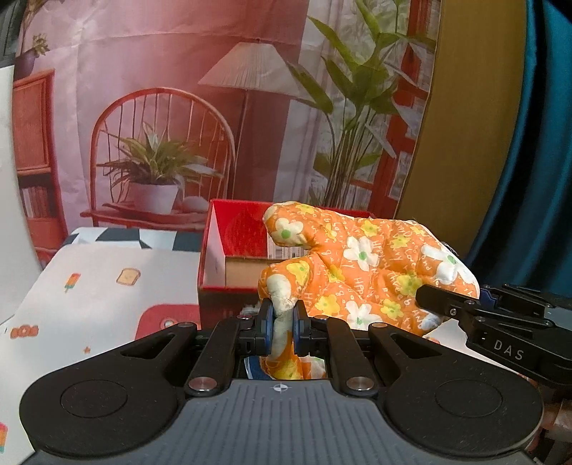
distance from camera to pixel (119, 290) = 384 mm
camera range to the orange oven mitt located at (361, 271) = 191 mm
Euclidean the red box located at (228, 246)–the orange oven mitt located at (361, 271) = 331 mm
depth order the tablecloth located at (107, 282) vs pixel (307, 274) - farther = the tablecloth located at (107, 282)
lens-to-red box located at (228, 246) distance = 484 mm
